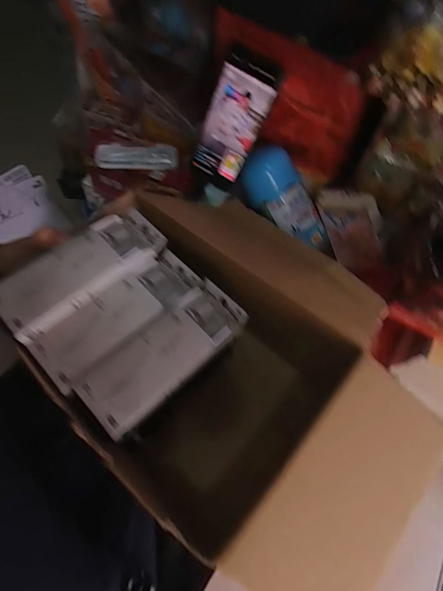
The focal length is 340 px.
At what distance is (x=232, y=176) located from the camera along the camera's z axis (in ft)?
1.56

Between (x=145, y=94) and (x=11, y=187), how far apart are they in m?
0.41

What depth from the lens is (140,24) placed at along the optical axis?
491mm

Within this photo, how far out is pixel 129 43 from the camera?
529 millimetres

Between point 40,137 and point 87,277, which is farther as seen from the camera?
point 40,137

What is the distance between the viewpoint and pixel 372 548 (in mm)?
206

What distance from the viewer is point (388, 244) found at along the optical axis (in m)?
0.49

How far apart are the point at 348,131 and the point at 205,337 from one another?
13.36 inches

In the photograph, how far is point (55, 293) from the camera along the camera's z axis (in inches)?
11.02

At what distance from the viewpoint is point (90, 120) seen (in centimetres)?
60.4

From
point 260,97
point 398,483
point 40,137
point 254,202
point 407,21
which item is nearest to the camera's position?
point 398,483

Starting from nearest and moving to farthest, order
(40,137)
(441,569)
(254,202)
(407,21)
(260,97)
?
(407,21) → (260,97) → (254,202) → (441,569) → (40,137)

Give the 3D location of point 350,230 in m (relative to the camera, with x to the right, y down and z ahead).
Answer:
(0.191, -0.096, 0.496)

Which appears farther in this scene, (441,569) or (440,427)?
(441,569)

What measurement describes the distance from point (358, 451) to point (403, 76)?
1.066ft

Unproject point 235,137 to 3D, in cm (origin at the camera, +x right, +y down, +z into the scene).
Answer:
(1.8, -21.1, 44.9)

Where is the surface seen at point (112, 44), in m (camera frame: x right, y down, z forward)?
(-0.172, -0.395, 0.528)

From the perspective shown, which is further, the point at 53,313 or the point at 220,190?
the point at 220,190

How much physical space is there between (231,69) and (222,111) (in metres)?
0.05

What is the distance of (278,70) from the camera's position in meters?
0.40

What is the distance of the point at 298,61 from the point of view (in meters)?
0.39

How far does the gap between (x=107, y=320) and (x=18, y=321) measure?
0.07 meters

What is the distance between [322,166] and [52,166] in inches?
40.46
